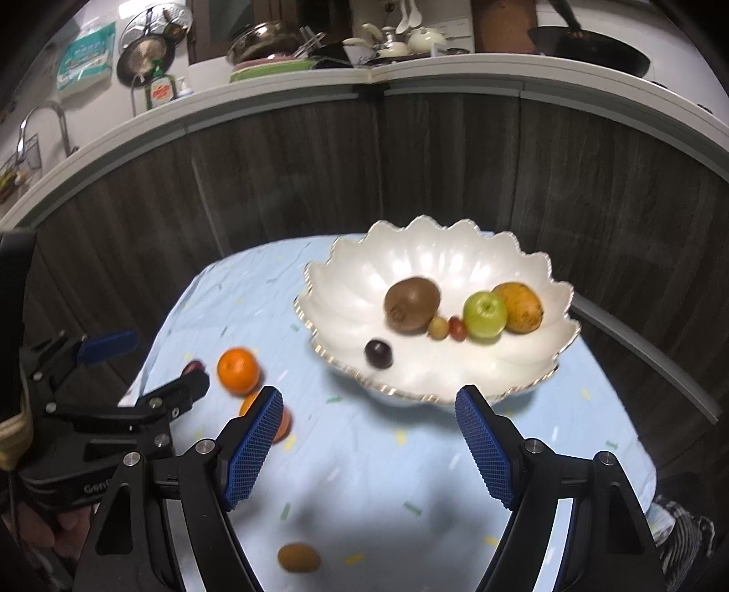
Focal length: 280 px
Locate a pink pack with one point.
pink pack not visible

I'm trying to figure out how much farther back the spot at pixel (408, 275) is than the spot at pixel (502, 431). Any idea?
about 11.7 in

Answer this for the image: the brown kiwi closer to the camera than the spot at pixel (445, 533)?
no

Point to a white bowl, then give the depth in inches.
(346, 292), 13.3 in

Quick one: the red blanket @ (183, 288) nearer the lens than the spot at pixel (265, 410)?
not in view

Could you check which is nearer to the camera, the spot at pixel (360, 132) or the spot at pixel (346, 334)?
the spot at pixel (346, 334)

